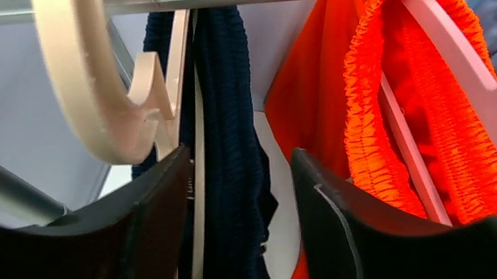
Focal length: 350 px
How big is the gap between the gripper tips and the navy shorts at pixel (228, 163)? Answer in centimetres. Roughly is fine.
2

